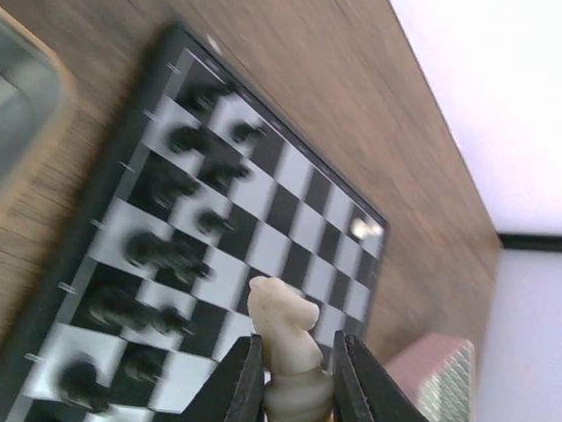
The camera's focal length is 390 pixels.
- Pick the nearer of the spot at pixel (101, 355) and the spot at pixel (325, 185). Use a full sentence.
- Depth-wise, of the spot at pixel (101, 355) and the spot at pixel (325, 185), the nearer is the spot at pixel (101, 355).
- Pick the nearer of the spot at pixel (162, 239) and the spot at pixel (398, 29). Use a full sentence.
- Depth-wise, of the spot at pixel (162, 239) and the spot at pixel (398, 29), the nearer is the spot at pixel (162, 239).
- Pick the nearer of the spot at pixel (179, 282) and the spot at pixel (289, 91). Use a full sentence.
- Depth-wise, of the spot at pixel (179, 282) and the spot at pixel (289, 91), the nearer is the spot at pixel (179, 282).
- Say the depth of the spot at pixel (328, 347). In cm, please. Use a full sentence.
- From where the picture was taken, the spot at pixel (328, 347) is about 32.9 cm away.
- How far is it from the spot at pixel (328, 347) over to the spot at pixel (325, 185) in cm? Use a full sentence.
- The spot at pixel (325, 185) lies at a distance from the spot at pixel (328, 347) of about 13.6 cm.
